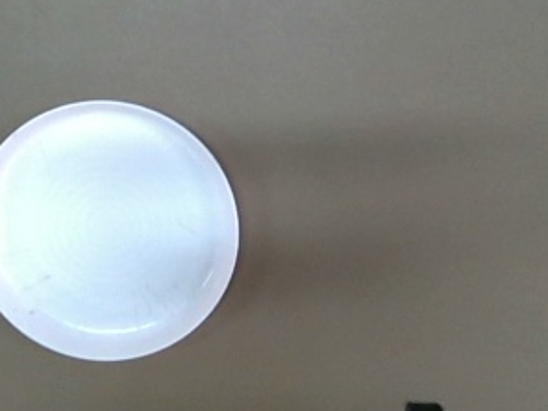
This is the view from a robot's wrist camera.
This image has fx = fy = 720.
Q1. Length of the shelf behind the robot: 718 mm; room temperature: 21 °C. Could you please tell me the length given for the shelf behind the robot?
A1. 718 mm

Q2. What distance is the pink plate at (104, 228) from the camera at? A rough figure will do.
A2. About 51 centimetres.

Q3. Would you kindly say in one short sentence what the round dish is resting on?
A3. The round dish is resting on a plain brownish surface.

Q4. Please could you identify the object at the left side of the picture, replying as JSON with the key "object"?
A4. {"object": "plate"}

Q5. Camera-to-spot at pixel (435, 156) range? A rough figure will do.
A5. About 52 centimetres.

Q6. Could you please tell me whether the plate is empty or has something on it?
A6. It is empty

